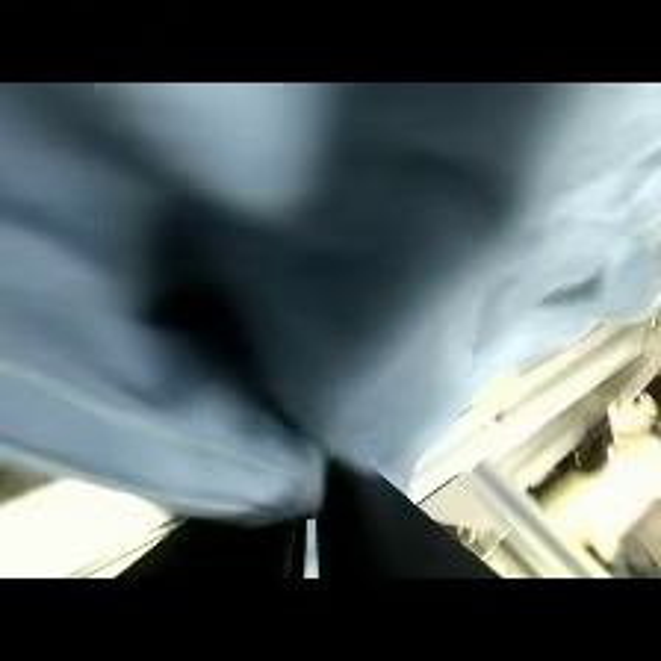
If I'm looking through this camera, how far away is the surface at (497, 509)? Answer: 0.282 metres
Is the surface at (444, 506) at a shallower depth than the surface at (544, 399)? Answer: yes
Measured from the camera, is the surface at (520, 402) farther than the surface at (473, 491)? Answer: yes
